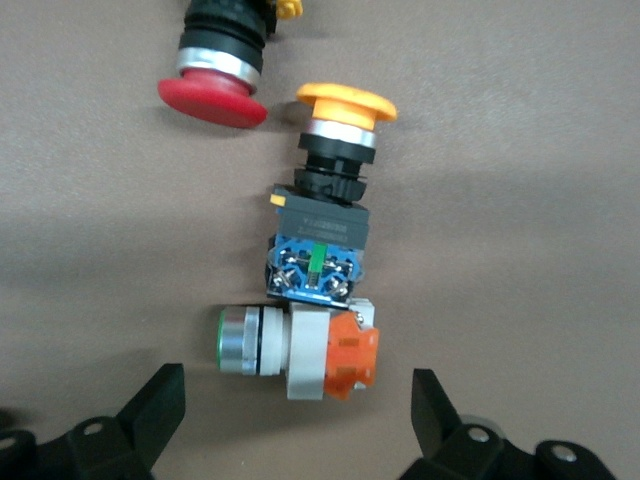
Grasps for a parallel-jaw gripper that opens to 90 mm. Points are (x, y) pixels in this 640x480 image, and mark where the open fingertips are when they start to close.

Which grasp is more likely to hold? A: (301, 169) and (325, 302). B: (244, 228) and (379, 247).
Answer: B

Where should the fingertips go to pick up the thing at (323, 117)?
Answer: [[242, 237], [379, 246]]

